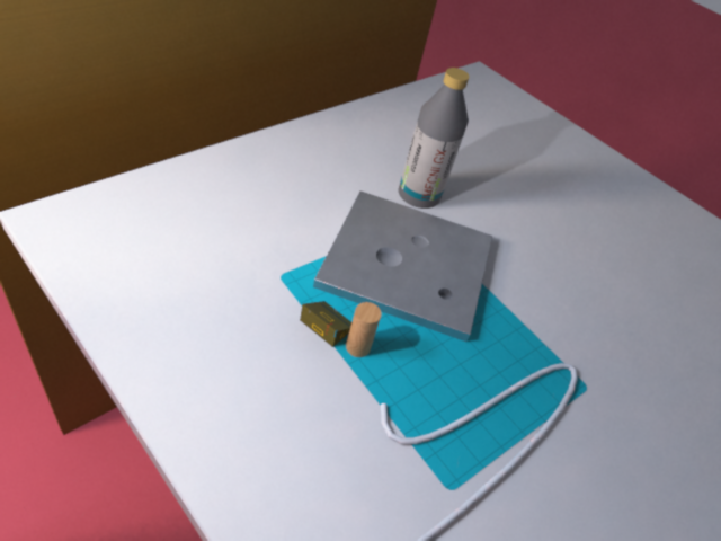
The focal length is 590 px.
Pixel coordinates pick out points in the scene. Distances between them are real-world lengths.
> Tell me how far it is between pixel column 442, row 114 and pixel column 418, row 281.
8.5 inches
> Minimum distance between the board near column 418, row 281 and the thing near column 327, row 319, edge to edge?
0.6 inches
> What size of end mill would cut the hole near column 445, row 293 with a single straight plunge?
0.7 inches
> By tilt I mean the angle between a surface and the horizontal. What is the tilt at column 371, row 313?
0°
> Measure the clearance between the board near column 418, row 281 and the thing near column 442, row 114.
0.9 inches
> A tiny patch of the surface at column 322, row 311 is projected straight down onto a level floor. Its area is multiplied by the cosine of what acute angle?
34°
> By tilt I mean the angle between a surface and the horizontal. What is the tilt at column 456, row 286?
1°
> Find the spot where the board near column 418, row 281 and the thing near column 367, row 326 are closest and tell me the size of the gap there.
1.9 inches
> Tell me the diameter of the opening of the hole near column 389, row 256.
1.4 inches
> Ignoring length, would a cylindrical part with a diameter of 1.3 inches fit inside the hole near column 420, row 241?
nope
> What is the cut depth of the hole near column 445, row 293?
0.5 inches
